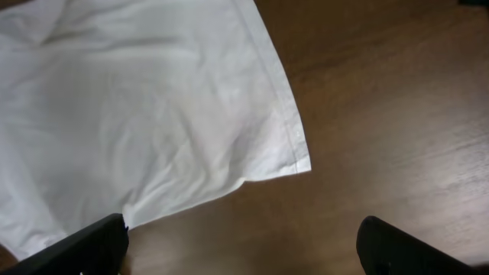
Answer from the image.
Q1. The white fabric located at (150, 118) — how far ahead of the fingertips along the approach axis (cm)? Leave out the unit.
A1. 27.3

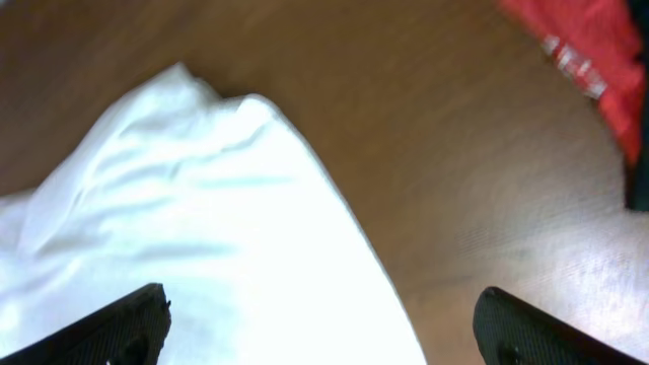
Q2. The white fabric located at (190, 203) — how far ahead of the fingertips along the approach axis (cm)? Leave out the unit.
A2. 19.7

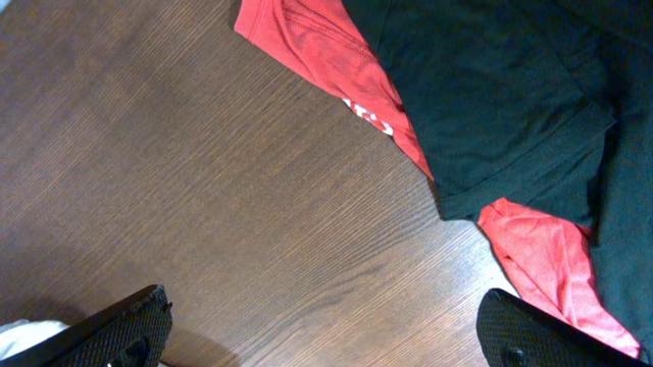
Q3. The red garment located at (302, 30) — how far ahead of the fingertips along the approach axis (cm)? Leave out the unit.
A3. 24.4

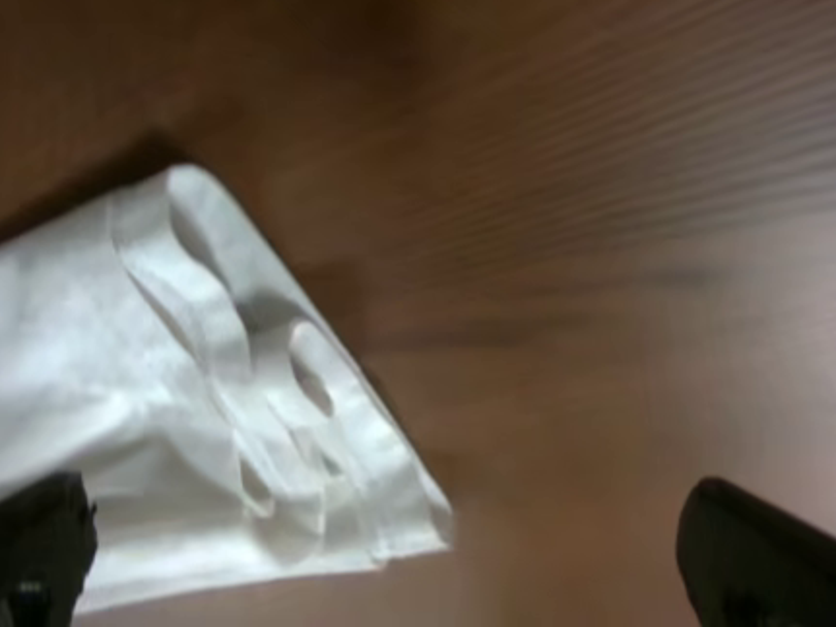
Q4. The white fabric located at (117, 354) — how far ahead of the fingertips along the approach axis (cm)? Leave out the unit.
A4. 10.9

